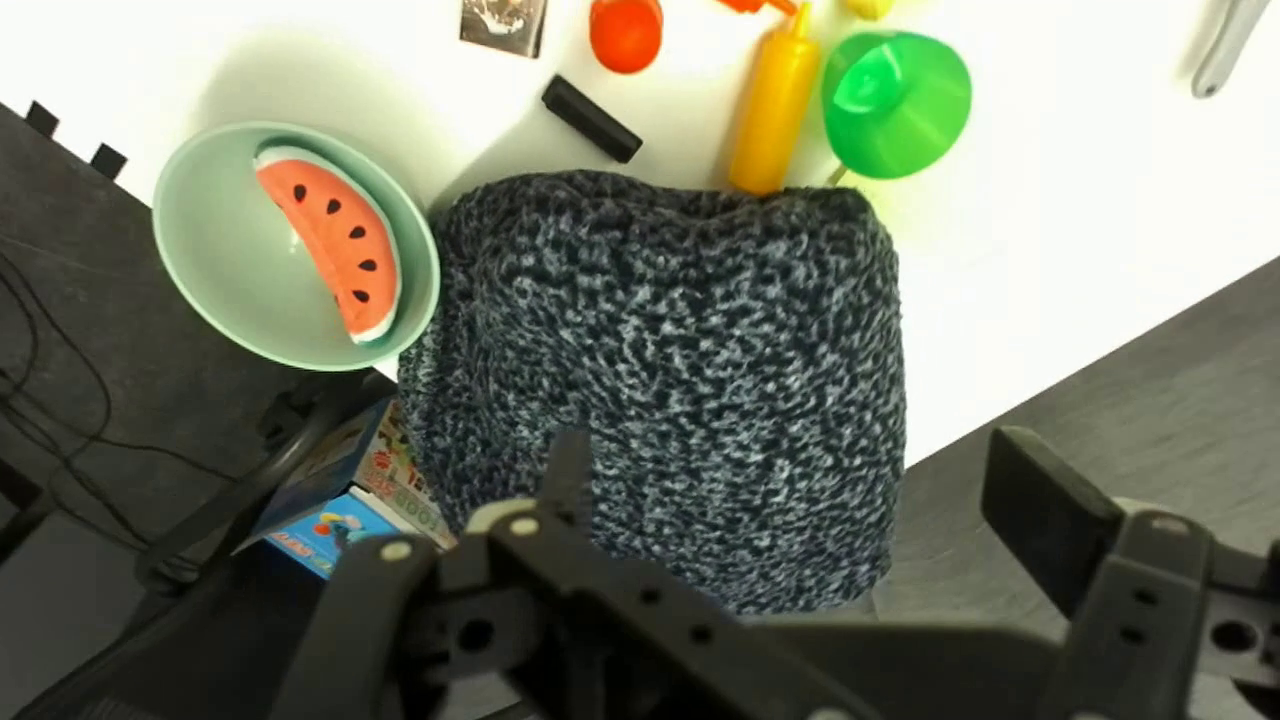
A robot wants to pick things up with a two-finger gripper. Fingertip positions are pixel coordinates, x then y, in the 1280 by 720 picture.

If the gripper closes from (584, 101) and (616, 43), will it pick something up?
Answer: No

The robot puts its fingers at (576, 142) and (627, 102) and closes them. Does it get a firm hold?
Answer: Yes

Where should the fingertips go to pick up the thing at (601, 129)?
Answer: [[576, 140], [613, 91]]

